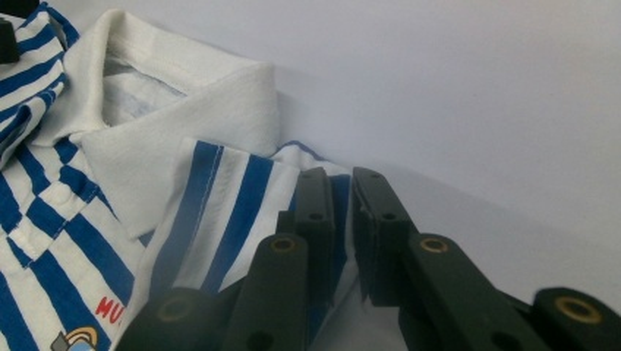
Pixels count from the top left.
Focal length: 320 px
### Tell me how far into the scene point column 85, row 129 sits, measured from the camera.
5.6 inches

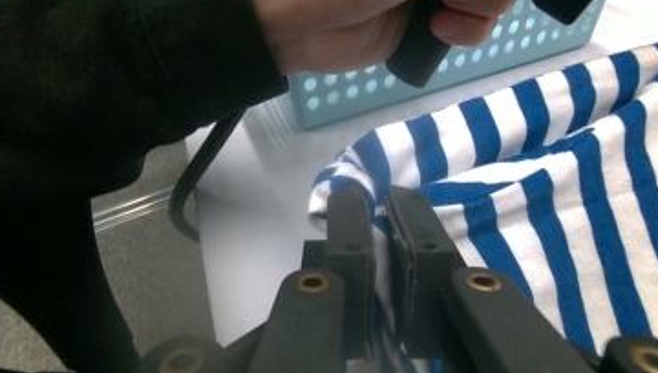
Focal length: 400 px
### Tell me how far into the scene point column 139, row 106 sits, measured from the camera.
7.3 inches

